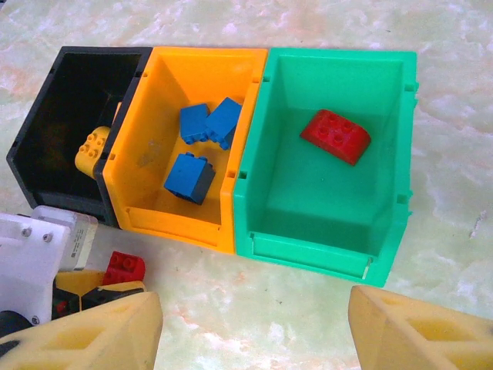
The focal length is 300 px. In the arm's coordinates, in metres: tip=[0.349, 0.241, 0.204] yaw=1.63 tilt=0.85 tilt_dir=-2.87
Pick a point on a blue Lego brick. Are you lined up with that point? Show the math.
Blue Lego brick: pixel (189, 180)
Spot straight below the gripper: (304, 306)
Offset right in the image ~ -0.097 m
Offset up in the image ~ 0.115 m
Image right, in the arm's axes = (cos(yaw), sin(yaw)) = (cos(1.63), sin(1.63)) = (-0.059, 0.998)
Image up, in the arm's axes = (-sin(yaw), cos(yaw)) = (-0.998, -0.059)
Move = offset right * image right + offset up * image up = -0.097 * (-0.059, 0.998) + 0.115 * (-0.998, -0.059) = (-0.109, -0.104) m
Goal = tip + move = (0.349, 0.241) + (-0.109, -0.104) = (0.240, 0.137) m
Distance to move = sqrt((-0.109)**2 + (-0.104)**2) = 0.151 m
Lined up (within 0.02 m)? 0.151 >= 0.02, so no
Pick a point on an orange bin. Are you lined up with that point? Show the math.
Orange bin: pixel (182, 77)
Spot straight below the gripper: (304, 306)
Offset right in the image ~ -0.106 m
Offset up in the image ~ 0.230 m
Image right, in the arm's axes = (cos(yaw), sin(yaw)) = (cos(1.63), sin(1.63)) = (-0.059, 0.998)
Image up, in the arm's axes = (-sin(yaw), cos(yaw)) = (-0.998, -0.059)
Move = offset right * image right + offset up * image up = -0.106 * (-0.059, 0.998) + 0.230 * (-0.998, -0.059) = (-0.223, -0.119) m
Goal = tip + move = (0.349, 0.241) + (-0.223, -0.119) = (0.126, 0.122) m
Distance to move = sqrt((-0.223)**2 + (-0.119)**2) = 0.253 m
Lined up (within 0.02 m)? 0.253 >= 0.02, so no
